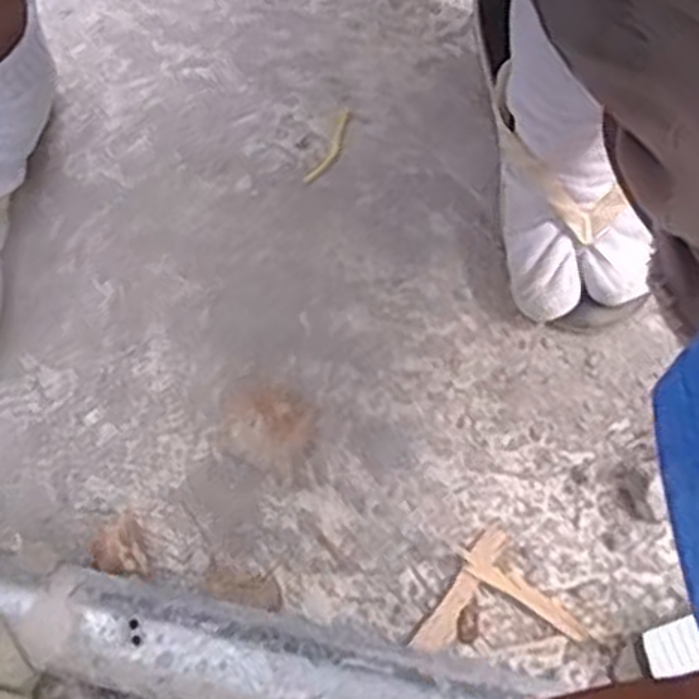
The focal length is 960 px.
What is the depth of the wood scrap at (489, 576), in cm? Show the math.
Edge pixels: (409, 639), (588, 639)
Real size ~ 9.2 cm
Size in pixels = 588 - 409 = 179 px
Depth = focal length * real size / size in pixels = 960 * 9.2 / 179 = 49.3 cm
